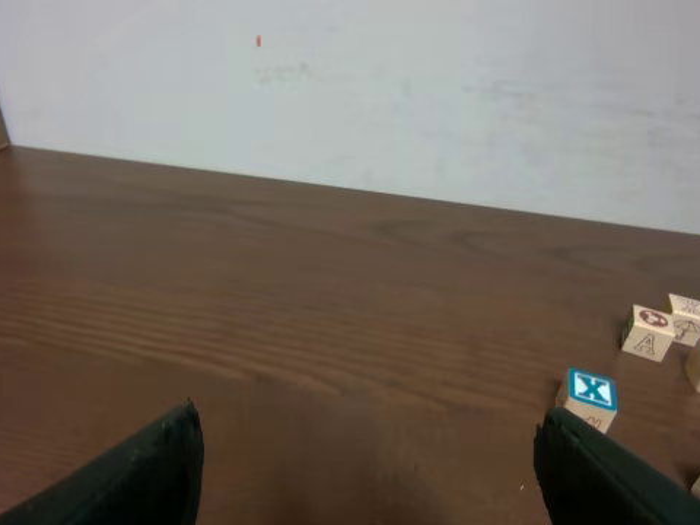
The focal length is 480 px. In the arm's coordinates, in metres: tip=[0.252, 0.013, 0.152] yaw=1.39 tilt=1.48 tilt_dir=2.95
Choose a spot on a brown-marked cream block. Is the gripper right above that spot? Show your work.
Brown-marked cream block: at (648, 336)
Going straight down, the gripper lands: below the image
Offset right in the image: about 0.235 m
Offset up in the image: about 0.224 m
Image right, in the arm's axes = (cos(yaw), sin(yaw)) = (cos(1.39), sin(1.39)) = (0.180, 0.984)
Image up, in the arm's axes = (-sin(yaw), cos(yaw)) = (-0.984, 0.180)
Move = offset right * image right + offset up * image up = 0.235 * (0.180, 0.984) + 0.224 * (-0.984, 0.180) = (-0.178, 0.272) m
New position = tip + move = (0.252, 0.013) + (-0.178, 0.272) = (0.074, 0.285) m
Length of the move = sqrt((-0.178)^2 + 0.272^2) = 0.325 m
Lined up (within 0.02 m)? 0.325 >= 0.02, so no
